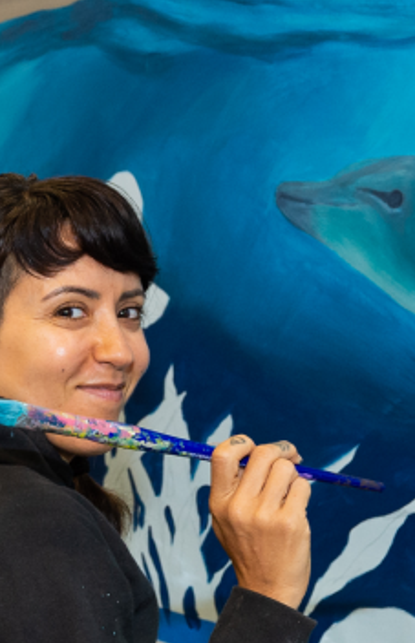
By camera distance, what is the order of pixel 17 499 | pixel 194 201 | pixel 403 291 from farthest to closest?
pixel 194 201
pixel 403 291
pixel 17 499

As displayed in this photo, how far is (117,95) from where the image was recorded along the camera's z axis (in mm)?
1794

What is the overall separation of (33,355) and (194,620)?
0.81m

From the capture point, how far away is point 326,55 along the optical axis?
1.45 m

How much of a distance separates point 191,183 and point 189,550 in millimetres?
535

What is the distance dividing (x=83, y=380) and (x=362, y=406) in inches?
19.1

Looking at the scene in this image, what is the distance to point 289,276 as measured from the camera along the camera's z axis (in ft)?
4.90

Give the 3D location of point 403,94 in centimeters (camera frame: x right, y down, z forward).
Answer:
(23, -27, 135)

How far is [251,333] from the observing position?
1.56 meters

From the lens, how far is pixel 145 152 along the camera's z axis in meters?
1.74

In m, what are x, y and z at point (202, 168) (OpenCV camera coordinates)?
(-0.01, -0.21, 1.64)

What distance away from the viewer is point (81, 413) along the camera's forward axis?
3.41 ft

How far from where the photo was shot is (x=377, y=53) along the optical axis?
139 centimetres

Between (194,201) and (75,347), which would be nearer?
(75,347)

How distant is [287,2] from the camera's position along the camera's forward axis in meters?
1.51

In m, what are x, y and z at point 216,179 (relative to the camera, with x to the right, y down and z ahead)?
(0.01, -0.20, 1.62)

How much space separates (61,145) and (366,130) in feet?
2.19

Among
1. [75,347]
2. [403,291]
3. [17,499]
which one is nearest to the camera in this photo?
[17,499]

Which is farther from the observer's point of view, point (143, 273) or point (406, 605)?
point (406, 605)

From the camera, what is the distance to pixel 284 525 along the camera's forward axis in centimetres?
87

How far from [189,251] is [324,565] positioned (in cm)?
49

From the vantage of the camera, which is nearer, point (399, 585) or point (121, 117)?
point (399, 585)

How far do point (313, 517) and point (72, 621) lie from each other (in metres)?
0.77
